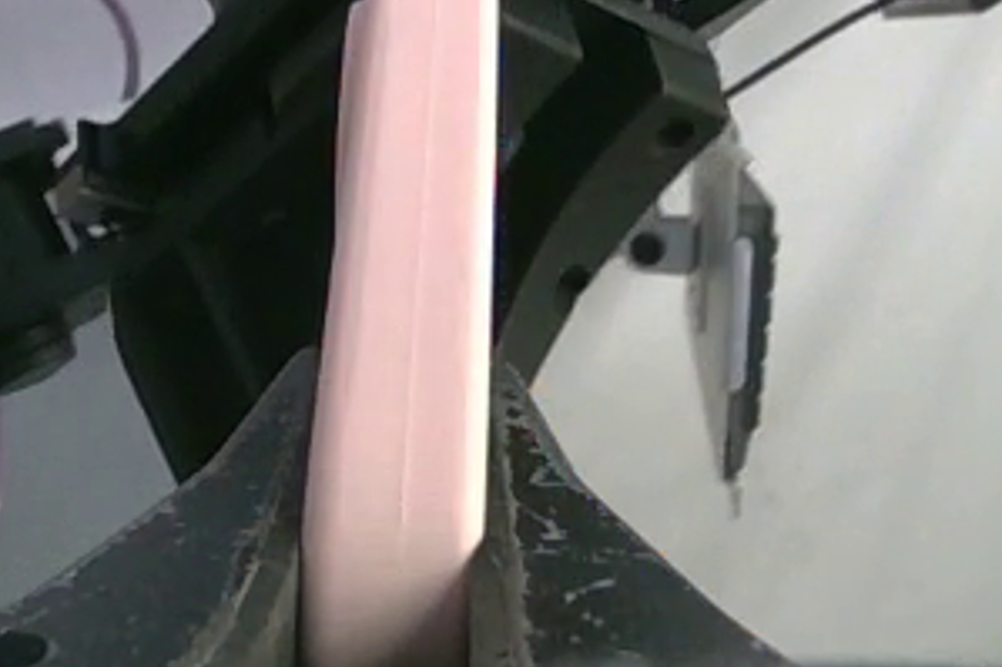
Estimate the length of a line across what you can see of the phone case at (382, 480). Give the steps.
Physical size ≈ 1.2 cm
Edge pixels: (310, 476), (487, 487)
Size in pixels = √((487 − 310)² + (487 − 476)²) = 177 px
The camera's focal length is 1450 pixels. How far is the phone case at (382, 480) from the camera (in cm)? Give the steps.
Depth = focal length × physical size ÷ size in pixels = 1450 × 1.2 ÷ 177 = 9.8 cm
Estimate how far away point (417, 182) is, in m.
0.111
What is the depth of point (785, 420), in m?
1.535
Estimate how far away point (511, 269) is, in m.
0.242
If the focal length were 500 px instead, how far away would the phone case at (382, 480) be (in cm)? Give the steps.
Depth = focal length × physical size ÷ size in pixels = 500 × 1.2 ÷ 177 = 3.4 cm
